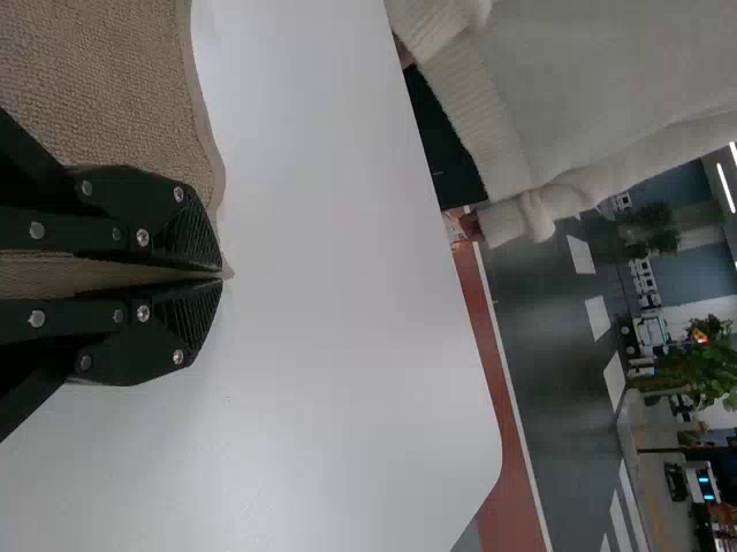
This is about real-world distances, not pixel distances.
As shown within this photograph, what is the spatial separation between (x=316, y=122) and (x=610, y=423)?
6.134 m

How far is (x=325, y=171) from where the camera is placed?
316 mm

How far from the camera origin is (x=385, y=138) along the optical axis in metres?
0.402

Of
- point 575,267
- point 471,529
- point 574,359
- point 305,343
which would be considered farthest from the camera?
point 575,267

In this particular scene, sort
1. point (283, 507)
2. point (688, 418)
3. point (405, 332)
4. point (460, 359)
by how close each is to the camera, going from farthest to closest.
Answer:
point (688, 418)
point (460, 359)
point (405, 332)
point (283, 507)

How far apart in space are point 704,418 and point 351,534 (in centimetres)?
931.3

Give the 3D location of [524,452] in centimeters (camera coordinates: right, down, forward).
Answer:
(94.2, 112.5, 282.0)

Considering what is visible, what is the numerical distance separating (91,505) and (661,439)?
932.5cm

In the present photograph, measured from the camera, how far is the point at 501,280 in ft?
10.821

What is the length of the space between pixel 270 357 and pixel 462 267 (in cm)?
255.4

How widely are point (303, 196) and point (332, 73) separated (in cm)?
13.0

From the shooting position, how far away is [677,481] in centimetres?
754.2

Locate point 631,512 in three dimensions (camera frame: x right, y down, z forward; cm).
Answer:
(287.8, 268.1, 501.6)

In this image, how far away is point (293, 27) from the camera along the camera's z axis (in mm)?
327

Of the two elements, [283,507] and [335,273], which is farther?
[335,273]

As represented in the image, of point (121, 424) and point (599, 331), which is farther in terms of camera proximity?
point (599, 331)

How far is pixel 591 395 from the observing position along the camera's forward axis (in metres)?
4.890

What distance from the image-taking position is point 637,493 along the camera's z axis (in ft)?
17.891

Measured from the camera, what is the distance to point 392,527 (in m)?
0.277

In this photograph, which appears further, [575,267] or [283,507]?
[575,267]

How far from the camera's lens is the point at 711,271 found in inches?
433.16

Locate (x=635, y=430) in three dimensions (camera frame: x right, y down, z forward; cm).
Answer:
(360.2, 218.0, 620.1)

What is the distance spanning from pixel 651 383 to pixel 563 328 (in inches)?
157.42
